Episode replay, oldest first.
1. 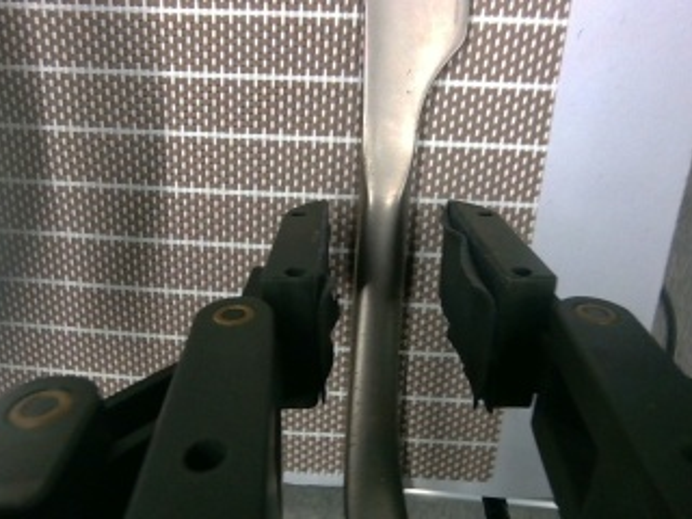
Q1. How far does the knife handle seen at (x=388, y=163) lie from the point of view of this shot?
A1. Approximately 105mm.

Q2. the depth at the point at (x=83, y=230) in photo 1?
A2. Approximately 116mm.

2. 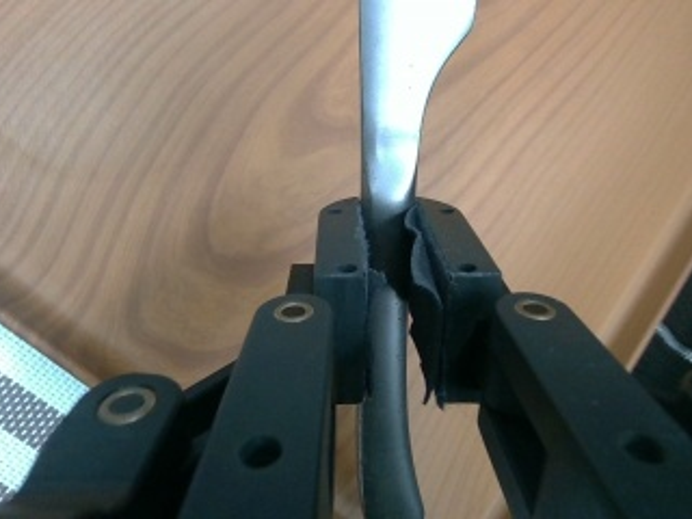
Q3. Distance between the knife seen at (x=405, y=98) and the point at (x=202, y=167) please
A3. Approximately 78mm.

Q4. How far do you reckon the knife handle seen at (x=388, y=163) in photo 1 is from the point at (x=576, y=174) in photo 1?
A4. Approximately 42mm.

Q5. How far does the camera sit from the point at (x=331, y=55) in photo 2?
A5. Approximately 160mm.

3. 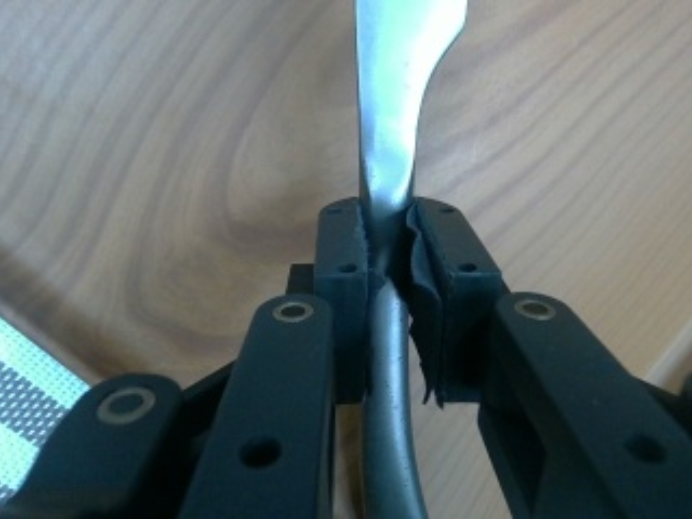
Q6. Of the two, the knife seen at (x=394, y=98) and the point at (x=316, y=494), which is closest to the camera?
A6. The point at (x=316, y=494).

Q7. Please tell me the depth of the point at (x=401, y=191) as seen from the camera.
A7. Approximately 99mm.

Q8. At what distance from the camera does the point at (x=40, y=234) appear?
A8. Approximately 110mm.

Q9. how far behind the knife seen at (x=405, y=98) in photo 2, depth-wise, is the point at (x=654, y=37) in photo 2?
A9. Approximately 111mm.

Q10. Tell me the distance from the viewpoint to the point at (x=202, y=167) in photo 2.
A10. Approximately 147mm.

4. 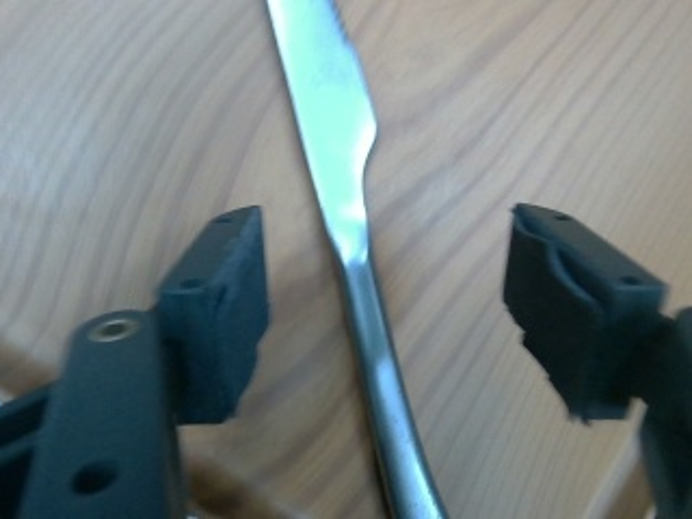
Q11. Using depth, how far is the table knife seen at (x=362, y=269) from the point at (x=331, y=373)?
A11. Approximately 31mm.

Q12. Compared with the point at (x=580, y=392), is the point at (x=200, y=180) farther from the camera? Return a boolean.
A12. True

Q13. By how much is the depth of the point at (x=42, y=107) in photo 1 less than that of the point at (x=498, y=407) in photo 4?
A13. 36mm.

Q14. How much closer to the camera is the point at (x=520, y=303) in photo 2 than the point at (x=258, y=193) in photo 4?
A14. 54mm.

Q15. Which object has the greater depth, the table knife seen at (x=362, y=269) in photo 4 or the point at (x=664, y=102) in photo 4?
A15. The point at (x=664, y=102) in photo 4.

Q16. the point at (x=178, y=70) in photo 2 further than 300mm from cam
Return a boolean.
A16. False

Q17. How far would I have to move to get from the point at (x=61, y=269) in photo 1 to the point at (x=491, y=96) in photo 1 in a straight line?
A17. Approximately 112mm.

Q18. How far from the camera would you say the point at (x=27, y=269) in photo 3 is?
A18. Approximately 110mm.

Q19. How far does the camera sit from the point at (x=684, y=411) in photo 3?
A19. Approximately 60mm.

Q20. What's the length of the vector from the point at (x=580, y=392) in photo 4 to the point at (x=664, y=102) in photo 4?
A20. Approximately 132mm.

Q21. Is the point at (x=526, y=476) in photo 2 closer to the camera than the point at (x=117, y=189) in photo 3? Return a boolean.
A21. True

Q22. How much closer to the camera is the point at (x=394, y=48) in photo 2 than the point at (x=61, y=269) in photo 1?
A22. 30mm.

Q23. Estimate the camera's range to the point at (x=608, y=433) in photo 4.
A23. Approximately 151mm.

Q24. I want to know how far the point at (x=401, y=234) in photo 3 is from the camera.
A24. Approximately 100mm.

